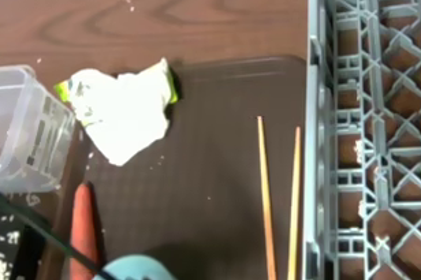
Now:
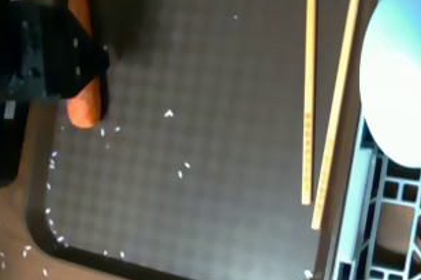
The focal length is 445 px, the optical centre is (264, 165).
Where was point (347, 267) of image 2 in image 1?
out of view
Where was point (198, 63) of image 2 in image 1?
[180, 235]
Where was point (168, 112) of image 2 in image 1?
out of view
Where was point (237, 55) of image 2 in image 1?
[210, 226]
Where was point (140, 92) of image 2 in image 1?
hidden
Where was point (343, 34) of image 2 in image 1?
[291, 202]
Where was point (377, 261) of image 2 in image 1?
out of view
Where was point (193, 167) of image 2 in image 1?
out of view
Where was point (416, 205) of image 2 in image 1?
out of view
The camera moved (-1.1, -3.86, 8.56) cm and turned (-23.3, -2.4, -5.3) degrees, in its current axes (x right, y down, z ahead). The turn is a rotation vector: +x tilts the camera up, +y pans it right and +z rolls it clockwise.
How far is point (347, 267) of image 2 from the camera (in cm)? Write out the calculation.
In image 1: out of view, so can't triangulate
Depth: about 27.0 cm
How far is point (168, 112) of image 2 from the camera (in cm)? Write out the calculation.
In image 1: out of view, so can't triangulate
Depth: about 39.2 cm
